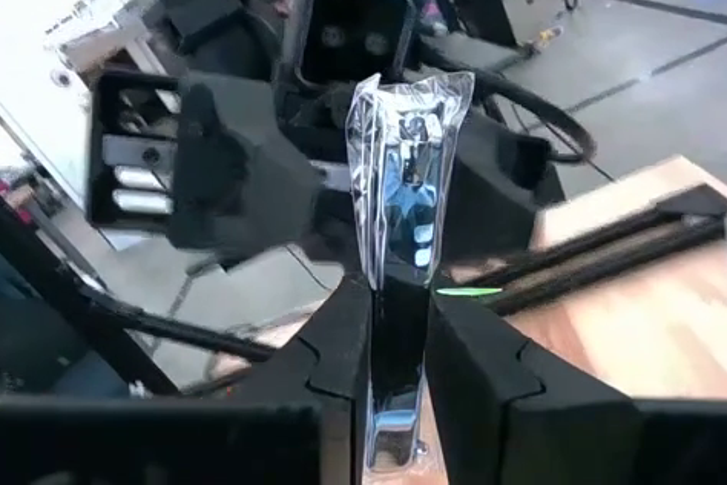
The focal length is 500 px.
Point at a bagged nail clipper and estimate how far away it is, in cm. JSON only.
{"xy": [405, 115], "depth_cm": 9.7}
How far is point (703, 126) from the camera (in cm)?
210.9
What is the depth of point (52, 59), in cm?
396.9
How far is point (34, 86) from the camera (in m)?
3.929
